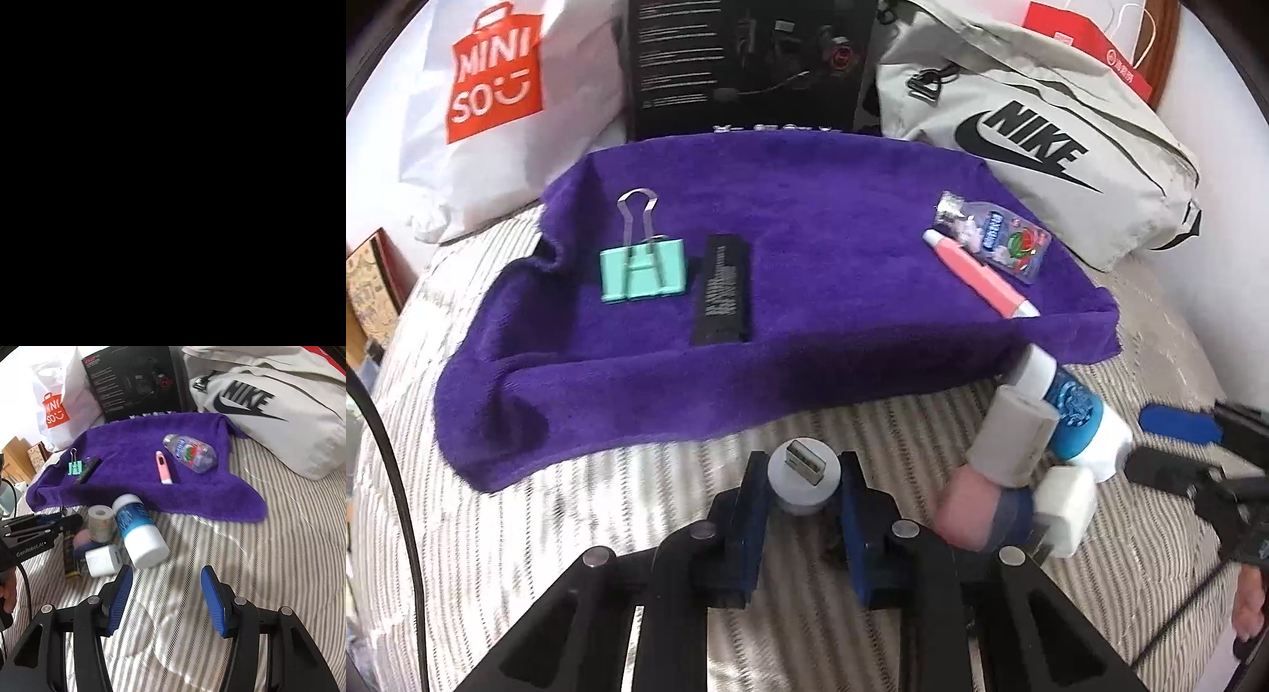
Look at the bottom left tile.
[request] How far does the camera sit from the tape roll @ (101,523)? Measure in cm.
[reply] About 15.6 centimeters
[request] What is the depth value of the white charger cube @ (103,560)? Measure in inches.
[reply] About 5.5 inches
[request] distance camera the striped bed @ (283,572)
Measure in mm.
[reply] About 128 millimeters
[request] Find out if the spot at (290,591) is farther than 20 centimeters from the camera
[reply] No
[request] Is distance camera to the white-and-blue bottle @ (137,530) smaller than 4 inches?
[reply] No
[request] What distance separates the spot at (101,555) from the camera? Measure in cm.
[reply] About 14.2 centimeters
